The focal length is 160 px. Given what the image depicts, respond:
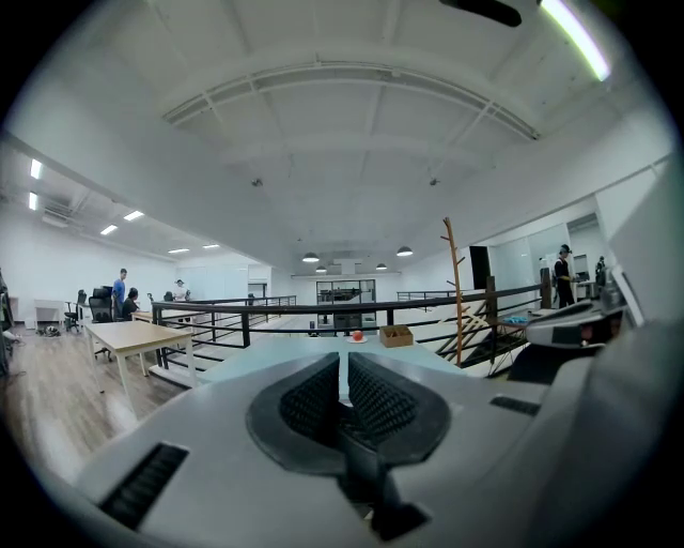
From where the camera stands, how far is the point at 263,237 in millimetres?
4722

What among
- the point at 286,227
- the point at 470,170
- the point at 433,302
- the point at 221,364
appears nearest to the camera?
the point at 221,364

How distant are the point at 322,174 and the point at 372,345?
142.80 inches

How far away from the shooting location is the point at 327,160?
291.4cm

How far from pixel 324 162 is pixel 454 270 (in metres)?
3.17

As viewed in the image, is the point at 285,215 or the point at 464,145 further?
the point at 285,215

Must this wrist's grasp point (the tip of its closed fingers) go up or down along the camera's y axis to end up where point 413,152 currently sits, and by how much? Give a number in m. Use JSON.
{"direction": "up", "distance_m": 2.446}

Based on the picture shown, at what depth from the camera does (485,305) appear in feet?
10.35

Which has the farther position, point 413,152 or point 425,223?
point 425,223

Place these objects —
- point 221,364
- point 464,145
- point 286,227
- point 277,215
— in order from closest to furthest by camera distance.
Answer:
1. point 221,364
2. point 464,145
3. point 277,215
4. point 286,227

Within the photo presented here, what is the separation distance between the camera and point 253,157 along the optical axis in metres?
2.54

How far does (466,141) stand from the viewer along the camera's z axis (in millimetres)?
2120

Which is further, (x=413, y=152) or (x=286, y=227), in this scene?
(x=286, y=227)

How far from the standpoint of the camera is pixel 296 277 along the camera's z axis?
7542 millimetres

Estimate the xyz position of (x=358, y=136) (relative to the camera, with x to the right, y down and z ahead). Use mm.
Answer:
(297, -2400, 2339)

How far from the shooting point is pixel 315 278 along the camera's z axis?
766.5 cm

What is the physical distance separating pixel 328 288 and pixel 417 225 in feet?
15.77

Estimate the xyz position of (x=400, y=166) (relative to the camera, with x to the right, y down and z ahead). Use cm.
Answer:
(129.9, -235.6, 308.9)

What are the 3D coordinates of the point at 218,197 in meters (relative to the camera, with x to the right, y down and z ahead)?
(-2.520, -1.535, 2.650)

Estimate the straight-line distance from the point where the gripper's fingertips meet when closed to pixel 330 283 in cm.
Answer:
770.0

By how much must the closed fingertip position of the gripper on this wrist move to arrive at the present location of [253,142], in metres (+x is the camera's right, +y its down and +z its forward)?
(-1.578, -2.370, 2.095)

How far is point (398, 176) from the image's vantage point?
3.40 metres

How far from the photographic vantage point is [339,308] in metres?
1.47

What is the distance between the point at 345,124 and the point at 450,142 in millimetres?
2034

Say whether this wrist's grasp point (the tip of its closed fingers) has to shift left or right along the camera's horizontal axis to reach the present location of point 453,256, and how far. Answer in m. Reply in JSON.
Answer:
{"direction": "right", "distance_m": 0.946}

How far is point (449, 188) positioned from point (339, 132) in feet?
10.95

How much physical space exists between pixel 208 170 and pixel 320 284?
20.227 ft
